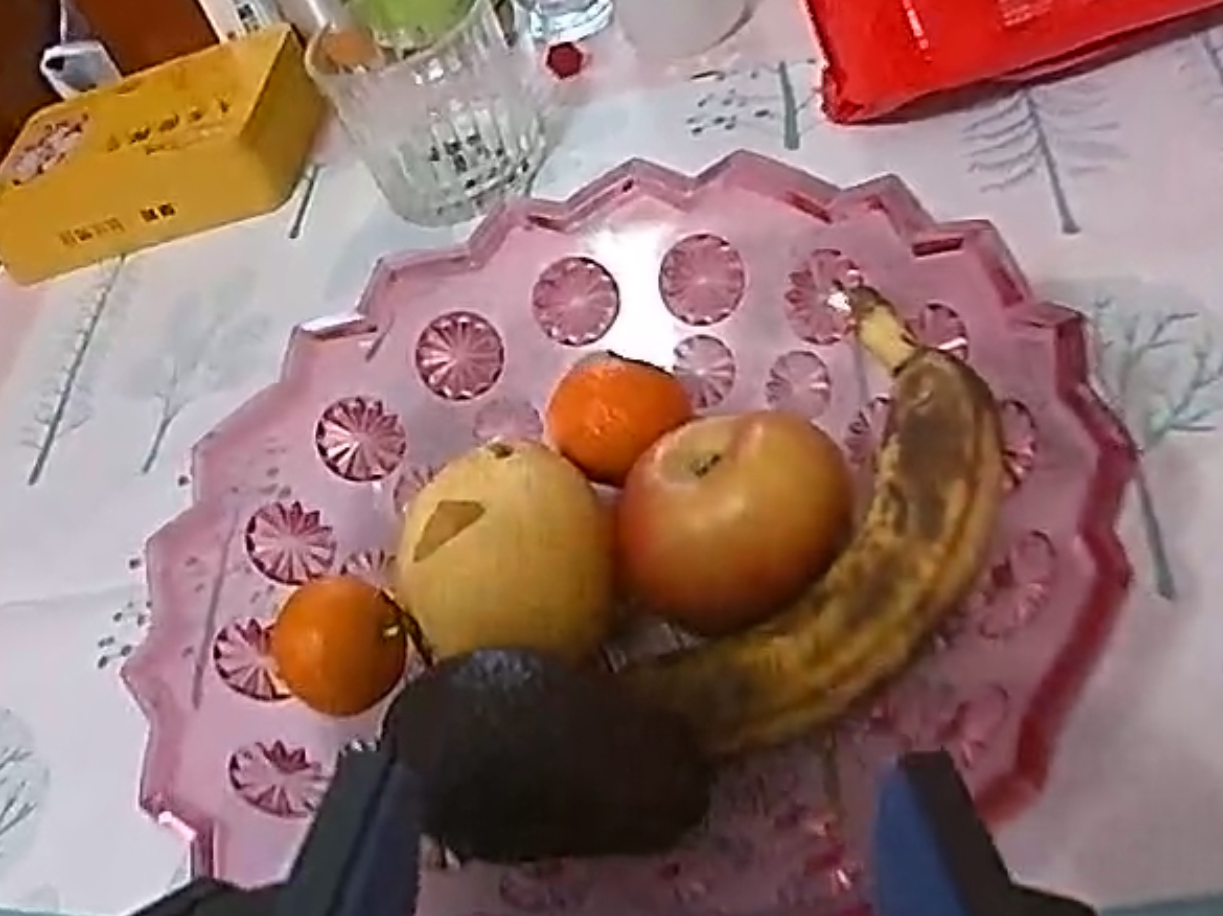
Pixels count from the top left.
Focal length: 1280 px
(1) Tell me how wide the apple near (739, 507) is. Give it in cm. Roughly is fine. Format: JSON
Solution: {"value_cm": 6}
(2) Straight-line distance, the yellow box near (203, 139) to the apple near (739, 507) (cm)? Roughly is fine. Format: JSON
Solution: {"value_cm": 37}
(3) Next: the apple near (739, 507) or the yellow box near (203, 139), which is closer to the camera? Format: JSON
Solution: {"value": "apple"}
